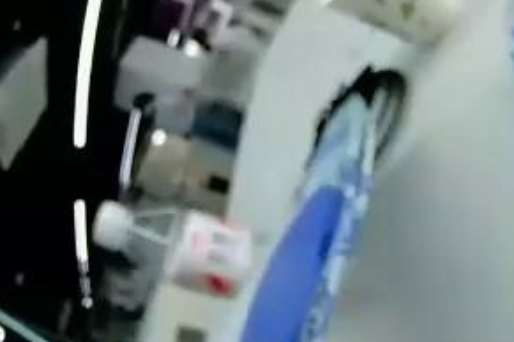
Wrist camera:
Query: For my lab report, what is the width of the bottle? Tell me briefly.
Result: Looks like 1.9 inches.
